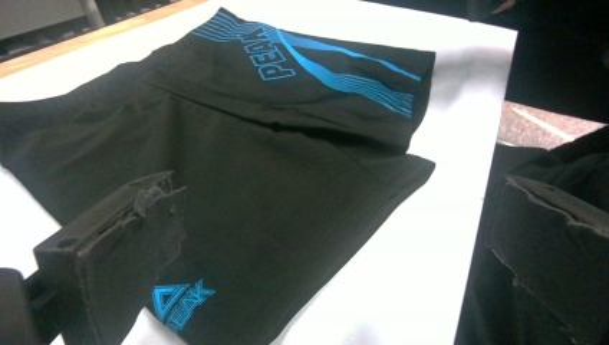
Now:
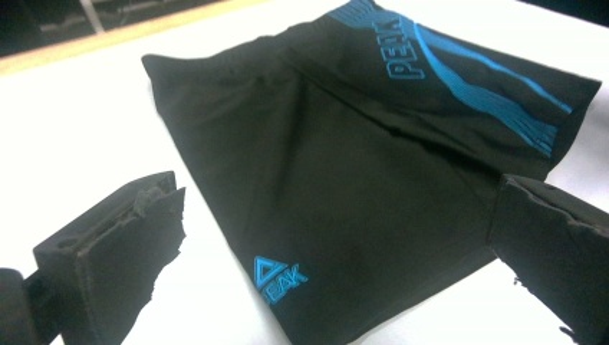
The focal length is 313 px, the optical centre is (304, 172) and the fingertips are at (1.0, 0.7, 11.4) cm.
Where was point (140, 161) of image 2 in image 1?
out of view
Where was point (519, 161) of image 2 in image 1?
[389, 127]
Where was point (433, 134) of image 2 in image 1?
[311, 121]
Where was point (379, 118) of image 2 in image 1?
[259, 118]
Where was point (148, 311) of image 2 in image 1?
out of view
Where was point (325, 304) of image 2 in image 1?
[238, 310]
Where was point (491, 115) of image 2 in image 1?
[358, 94]
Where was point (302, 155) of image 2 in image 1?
[188, 171]
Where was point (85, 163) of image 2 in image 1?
out of view
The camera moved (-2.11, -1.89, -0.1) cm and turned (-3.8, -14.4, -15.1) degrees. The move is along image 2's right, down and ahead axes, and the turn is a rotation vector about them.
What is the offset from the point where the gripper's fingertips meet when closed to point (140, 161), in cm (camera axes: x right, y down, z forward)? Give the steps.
Same point in image 1: out of view, so can't triangulate
Estimated depth ≈ 25.7 cm
Right of the camera = (x - centre x) · depth / focal length = (140 - 304) · 25.7 / 313 = -13.5 cm
Down from the camera = (y - centre y) · depth / focal length = (161 - 172) · 25.7 / 313 = -0.9 cm
Offset = (right, down, depth) - fingertips = (-13.5, -0.9, 25.7) - (1.0, 0.7, 11.4) = (-14.5, -1.6, 14.3) cm
Is that point where the fingertips would close? no
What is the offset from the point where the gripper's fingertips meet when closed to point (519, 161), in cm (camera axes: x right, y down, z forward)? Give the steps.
Same point in image 1: (389, 127)
Lens distortion: small
Corrected for the turn = (389, 127) rotated by (3.8, 14.4, 15.1) degrees = (496, 137)
Disparity in y = 137 - 161 = -24 px
Pixels from centre = 137 - 172 = -35 px
Depth = (focal length · move down - pixels from centre · move ahead) / disparity = (313 · (-1.89) - (-35) · (-0.1)) / (-24) = (-591.57 - 3.5) / (-24) = -595.07 / (-24) = 24.8 cm
Right of the camera ≈ 17.2 cm
Down from the camera ≈ -0.9 cm
Offset = (right, down, depth) - fingertips = (17.2, -0.9, 24.8) - (1.0, 0.7, 11.4) = (16.2, -1.6, 13.4) cm
Is that point where the fingertips would close? no
